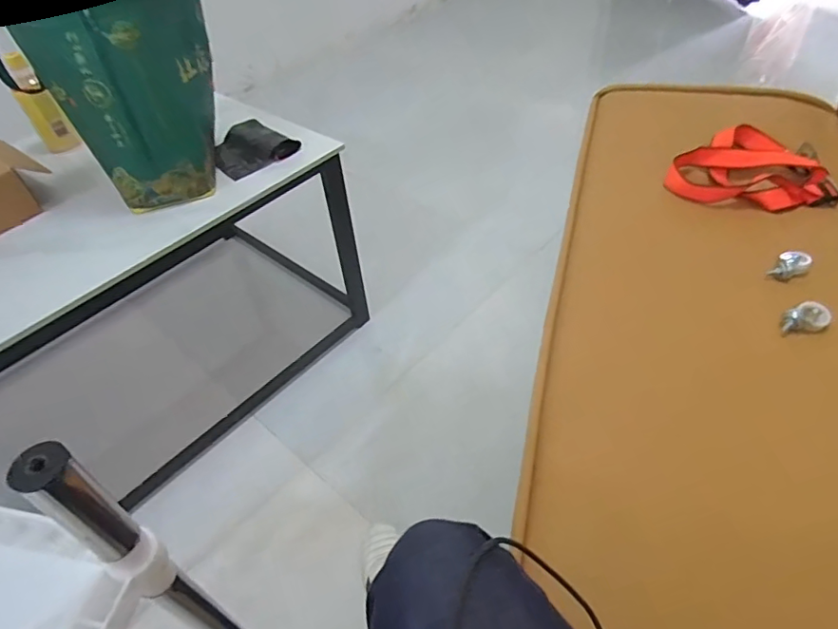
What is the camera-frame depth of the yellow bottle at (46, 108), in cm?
96.7
